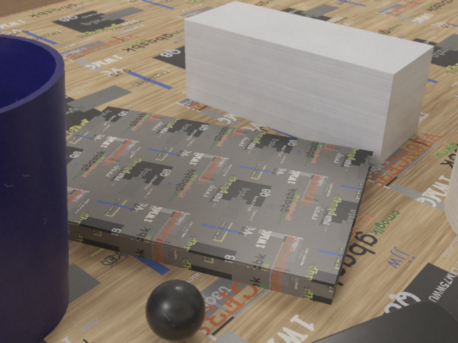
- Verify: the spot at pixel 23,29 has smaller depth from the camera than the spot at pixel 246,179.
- no
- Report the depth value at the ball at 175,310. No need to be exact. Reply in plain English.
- I'd say 24 centimeters.
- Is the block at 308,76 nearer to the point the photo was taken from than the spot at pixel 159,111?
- yes
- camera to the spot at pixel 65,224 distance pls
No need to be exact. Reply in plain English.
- I'd estimate 24 centimeters.
